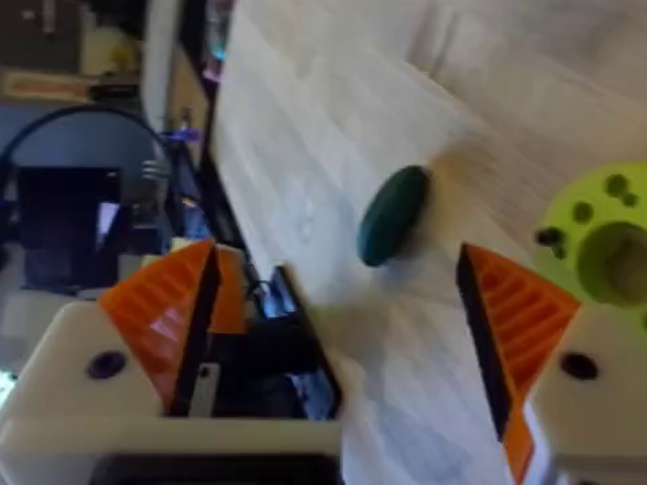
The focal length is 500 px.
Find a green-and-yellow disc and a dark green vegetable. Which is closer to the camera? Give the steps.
Green-and-yellow disc: pixel (628, 255), depth ~ 22.0 cm
Dark green vegetable: pixel (394, 216), depth ~ 35.4 cm
Comparison: 22.0 < 35.4
Answer: green-and-yellow disc
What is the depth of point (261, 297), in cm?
64.9
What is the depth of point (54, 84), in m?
2.500
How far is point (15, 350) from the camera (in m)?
0.343
